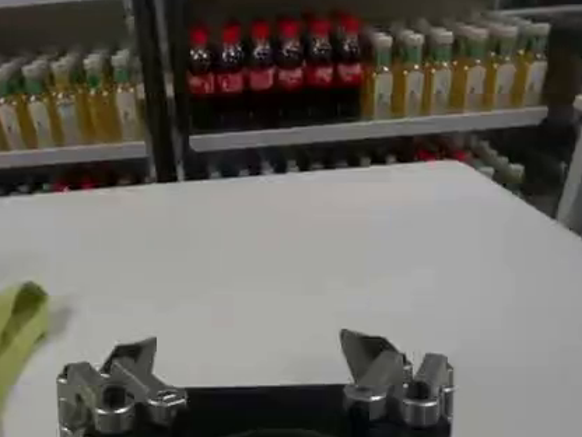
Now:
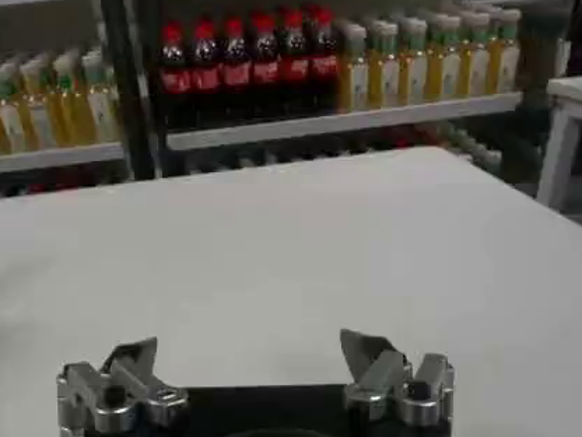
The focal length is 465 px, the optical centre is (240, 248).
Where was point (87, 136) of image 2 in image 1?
[112, 134]
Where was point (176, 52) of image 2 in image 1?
[203, 55]
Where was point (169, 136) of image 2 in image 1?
[192, 137]
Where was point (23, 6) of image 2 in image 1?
[55, 4]
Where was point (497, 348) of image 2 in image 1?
[507, 366]
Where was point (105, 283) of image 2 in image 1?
[129, 283]
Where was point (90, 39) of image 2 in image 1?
[119, 40]
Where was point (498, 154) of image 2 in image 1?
[521, 168]
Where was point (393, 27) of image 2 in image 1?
[420, 37]
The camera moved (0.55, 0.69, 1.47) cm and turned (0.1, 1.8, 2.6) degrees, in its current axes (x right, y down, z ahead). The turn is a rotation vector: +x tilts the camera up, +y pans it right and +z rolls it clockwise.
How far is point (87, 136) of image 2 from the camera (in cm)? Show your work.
In image 1: (112, 134)
Lens distortion: small
With the camera's turn undone = (112, 134) rotated by (-0.1, -1.8, -2.6) degrees = (91, 140)
Shift in x = 91 - 87 = 4 px, too small to triangulate
Depth: about 112.4 cm
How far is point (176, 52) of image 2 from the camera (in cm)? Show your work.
In image 1: (203, 55)
Lens distortion: small
With the camera's turn undone = (203, 55) rotated by (-0.1, -1.8, -2.6) degrees = (180, 58)
Shift in y = 58 - 52 = 6 px, too small to triangulate
Depth: about 105.7 cm
